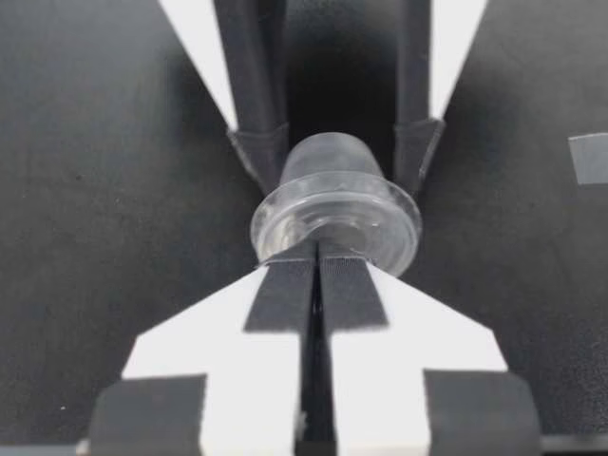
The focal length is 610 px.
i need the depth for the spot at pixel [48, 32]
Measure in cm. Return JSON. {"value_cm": 22.2}
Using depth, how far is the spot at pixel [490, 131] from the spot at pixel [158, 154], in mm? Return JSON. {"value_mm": 109}
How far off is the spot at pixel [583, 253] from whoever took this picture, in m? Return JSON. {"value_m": 0.179}
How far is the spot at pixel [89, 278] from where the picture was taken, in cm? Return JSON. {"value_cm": 18.6}
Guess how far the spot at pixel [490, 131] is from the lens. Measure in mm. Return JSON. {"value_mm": 195}
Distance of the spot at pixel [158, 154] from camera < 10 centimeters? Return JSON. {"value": false}
